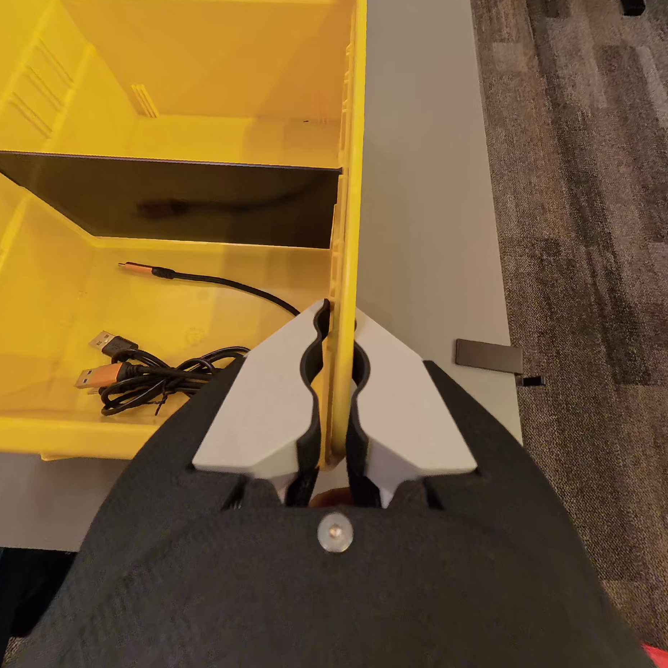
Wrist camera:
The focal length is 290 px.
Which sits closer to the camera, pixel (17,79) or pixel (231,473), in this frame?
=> pixel (231,473)
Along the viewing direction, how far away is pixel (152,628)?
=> around 40 mm
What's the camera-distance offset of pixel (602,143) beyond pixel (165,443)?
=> around 1057 mm
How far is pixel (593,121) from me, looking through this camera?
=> around 1156 mm
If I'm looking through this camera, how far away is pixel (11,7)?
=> around 164 mm
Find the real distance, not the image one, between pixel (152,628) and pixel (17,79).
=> around 280 mm
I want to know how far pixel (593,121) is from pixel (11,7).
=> around 1703 mm
